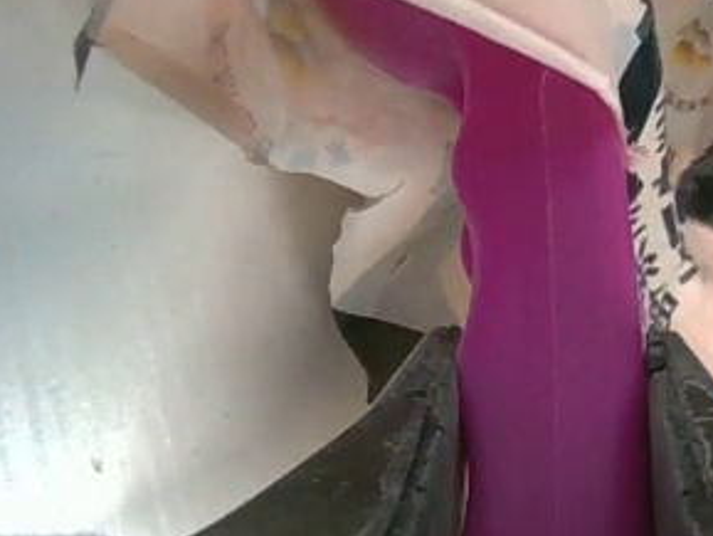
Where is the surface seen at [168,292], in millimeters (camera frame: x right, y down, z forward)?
(-29, 4, 179)

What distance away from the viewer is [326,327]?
8.04 inches

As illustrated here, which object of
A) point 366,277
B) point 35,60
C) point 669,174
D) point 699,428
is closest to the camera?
point 699,428

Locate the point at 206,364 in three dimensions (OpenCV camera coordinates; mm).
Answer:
(-24, 16, 185)

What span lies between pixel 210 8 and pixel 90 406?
0.062 m

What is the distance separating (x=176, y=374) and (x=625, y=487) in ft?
0.296

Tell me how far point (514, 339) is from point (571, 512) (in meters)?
0.020

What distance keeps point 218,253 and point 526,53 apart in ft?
0.237

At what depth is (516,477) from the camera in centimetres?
11.2

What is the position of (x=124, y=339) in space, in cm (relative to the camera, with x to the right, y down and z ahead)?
(-3.4, 1.1, 17.4)

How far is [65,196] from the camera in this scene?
16.4 cm

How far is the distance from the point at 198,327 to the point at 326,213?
0.034 meters

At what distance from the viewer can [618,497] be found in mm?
111

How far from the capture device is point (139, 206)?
0.173 meters

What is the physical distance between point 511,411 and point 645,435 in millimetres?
15

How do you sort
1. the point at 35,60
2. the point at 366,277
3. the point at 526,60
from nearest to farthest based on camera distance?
the point at 526,60 < the point at 35,60 < the point at 366,277

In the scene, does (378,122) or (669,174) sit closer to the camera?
(378,122)

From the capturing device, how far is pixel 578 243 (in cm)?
12.2

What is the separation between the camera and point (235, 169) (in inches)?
7.34

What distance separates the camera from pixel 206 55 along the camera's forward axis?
165mm

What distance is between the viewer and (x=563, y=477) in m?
0.111

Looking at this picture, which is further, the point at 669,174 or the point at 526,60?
the point at 669,174
